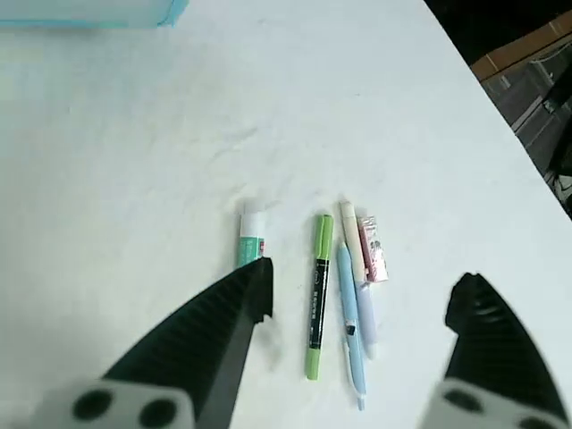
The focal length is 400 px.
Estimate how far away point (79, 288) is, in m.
0.278
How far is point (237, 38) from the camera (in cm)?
35.4
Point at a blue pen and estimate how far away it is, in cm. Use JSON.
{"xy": [351, 331], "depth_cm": 34.7}
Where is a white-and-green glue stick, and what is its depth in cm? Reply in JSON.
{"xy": [250, 239], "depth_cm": 32.2}
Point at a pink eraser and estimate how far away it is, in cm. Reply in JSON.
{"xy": [370, 248], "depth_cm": 35.6}
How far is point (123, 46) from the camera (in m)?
0.316
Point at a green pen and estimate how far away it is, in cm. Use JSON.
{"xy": [317, 294], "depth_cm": 33.5}
